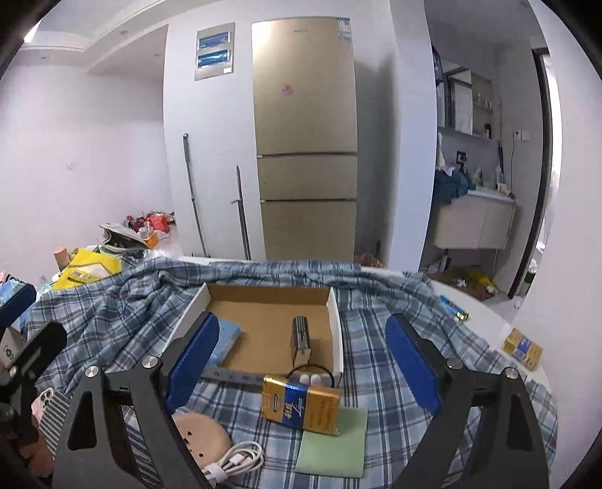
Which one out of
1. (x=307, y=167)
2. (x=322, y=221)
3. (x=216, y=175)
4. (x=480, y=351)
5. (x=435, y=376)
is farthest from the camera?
(x=216, y=175)

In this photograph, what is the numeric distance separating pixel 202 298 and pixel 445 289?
20.05 inches

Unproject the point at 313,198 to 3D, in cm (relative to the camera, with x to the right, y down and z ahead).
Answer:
(6.9, -28.1, 121.1)

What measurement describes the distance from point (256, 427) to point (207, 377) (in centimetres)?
10.0

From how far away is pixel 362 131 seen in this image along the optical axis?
4.805ft

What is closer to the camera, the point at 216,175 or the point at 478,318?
the point at 478,318

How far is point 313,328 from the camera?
36.9cm

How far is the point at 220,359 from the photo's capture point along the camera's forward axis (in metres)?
0.286

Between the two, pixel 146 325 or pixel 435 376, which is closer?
pixel 435 376

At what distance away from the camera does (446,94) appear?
1217 mm

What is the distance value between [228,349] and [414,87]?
144.1 cm

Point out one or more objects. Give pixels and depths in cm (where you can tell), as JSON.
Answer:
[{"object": "matt cardboard box", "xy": [263, 312], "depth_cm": 40.3}, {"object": "wrinkled plaid cloth", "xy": [376, 338], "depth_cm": 34.0}, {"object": "smooth white cable", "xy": [236, 459]}, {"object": "glossy foil-look pack", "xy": [301, 404], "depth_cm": 20.6}]

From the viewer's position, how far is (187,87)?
134.1cm

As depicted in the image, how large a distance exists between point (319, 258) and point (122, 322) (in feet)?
3.704

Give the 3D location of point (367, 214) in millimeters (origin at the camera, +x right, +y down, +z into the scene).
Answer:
(512, -284, 1713)

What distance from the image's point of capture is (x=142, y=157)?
8.045 feet

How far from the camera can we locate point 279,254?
4.503ft

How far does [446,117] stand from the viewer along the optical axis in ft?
4.261
